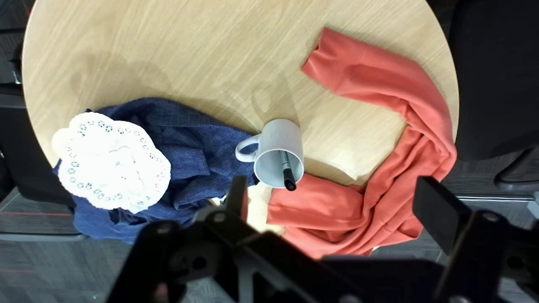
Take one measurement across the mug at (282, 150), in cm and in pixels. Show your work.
Real span ≈ 12.6 cm
Opposite edges: (256, 177), (301, 131)
Span in the image = √((301 − 256)² + (177 − 131)²) = 64 px
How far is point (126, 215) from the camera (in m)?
0.70
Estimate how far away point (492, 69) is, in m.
0.76
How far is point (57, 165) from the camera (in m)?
0.64
